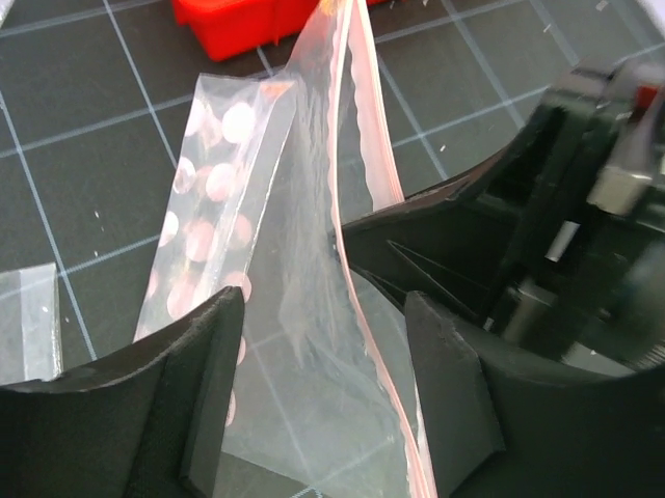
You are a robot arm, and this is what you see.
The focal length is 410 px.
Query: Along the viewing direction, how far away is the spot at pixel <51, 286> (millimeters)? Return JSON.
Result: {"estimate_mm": 291}
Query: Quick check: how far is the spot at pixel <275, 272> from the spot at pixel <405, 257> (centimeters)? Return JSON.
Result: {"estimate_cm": 17.7}
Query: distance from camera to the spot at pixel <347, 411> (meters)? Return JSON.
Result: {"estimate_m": 0.304}
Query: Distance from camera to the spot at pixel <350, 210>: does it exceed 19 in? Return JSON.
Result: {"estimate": false}
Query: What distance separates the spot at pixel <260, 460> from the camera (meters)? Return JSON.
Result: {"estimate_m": 0.286}
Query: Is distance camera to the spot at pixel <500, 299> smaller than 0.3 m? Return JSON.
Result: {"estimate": true}
